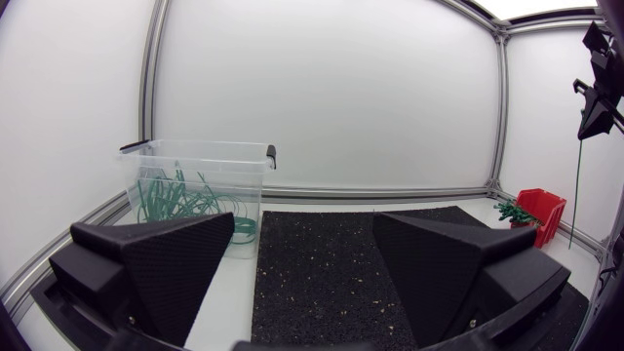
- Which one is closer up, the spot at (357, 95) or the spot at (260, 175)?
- the spot at (260, 175)
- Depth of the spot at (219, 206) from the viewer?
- ~31.0 centimeters
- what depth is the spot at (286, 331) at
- ~19.5 centimeters
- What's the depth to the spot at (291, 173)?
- ~64.0 centimeters
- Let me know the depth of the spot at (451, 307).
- ~4.2 centimeters
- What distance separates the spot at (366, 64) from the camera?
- ~59.5 centimeters
